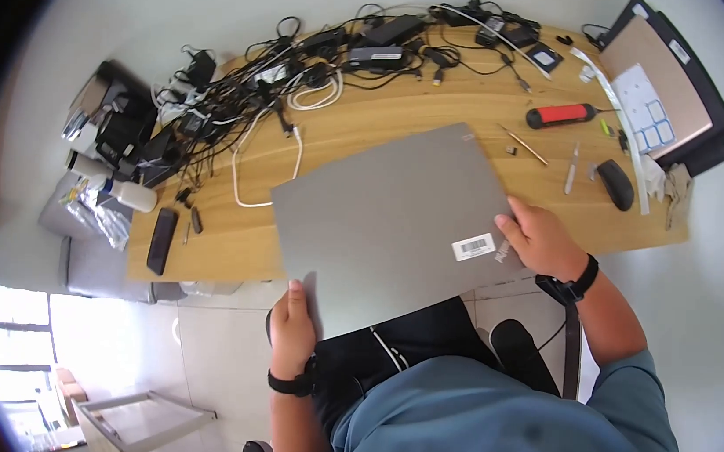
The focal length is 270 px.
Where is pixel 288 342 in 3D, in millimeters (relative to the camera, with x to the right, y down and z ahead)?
(-97, 147, 317)

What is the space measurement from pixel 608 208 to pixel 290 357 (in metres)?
0.563

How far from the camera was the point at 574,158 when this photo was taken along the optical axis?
36.2 centimetres

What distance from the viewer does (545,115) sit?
13.96 inches

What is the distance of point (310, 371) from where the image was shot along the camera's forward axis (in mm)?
341

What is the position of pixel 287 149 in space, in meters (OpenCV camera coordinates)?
(-0.138, -0.141, 0.471)

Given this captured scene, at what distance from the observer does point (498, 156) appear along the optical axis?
0.391 m

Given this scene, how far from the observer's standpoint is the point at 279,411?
0.987ft

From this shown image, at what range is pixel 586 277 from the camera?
257mm

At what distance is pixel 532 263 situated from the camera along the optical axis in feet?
0.968

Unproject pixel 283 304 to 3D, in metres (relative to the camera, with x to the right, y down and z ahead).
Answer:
(-0.106, 0.103, 0.342)

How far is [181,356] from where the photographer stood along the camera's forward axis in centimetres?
116.2

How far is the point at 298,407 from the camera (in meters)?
0.305

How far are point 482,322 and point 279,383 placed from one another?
0.893 m
